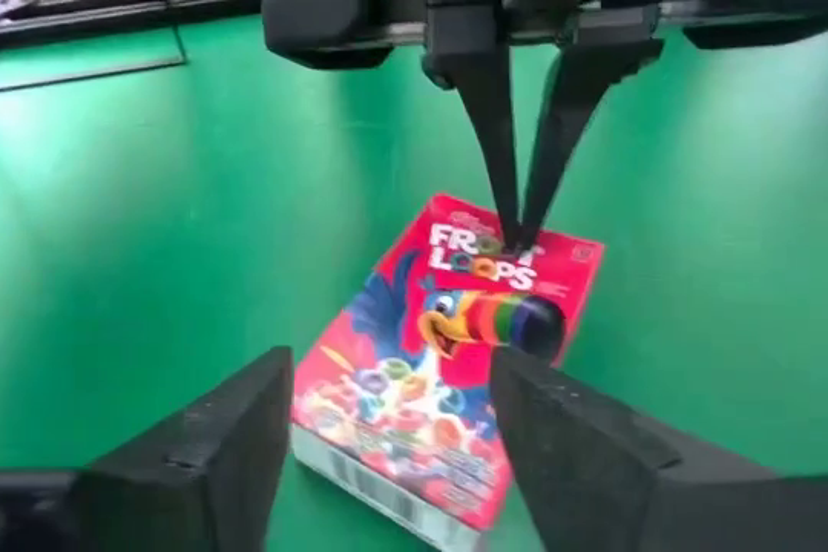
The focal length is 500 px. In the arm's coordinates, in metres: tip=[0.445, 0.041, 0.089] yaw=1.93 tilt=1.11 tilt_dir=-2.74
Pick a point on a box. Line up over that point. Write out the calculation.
Box: pixel (396, 434)
Going straight down, the gripper lands at: (399, 450)
Offset right in the picture ≈ -0.001 m
Offset up in the picture ≈ 0.005 m
Picture right, in the arm's axes = (cos(yaw), sin(yaw)) = (cos(1.93), sin(1.93)) = (-0.352, 0.936)
Picture up, in the arm's axes = (-sin(yaw), cos(yaw)) = (-0.936, -0.352)
Move = offset right · picture right + offset up · picture up = -0.001 · (-0.352, 0.936) + 0.005 · (-0.936, -0.352) = (-0.004, -0.003) m
Target = tip + move = (0.445, 0.041) + (-0.004, -0.003) = (0.441, 0.038) m
Distance to move = √((-0.004)² + (-0.003)²) = 0.005 m
Lined up already (within 0.02 m)? 0.005 < 0.02, so yes
